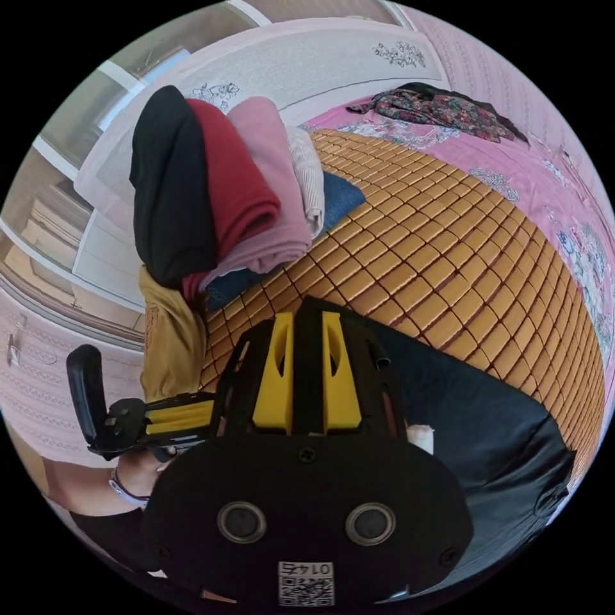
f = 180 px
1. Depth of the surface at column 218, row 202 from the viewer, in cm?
13.0
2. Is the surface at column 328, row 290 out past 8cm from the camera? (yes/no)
yes
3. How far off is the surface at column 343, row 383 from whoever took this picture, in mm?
71
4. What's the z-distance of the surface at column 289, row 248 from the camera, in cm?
16.7
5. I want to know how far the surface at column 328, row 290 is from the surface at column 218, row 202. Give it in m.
0.141
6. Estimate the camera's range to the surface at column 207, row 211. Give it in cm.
13.0
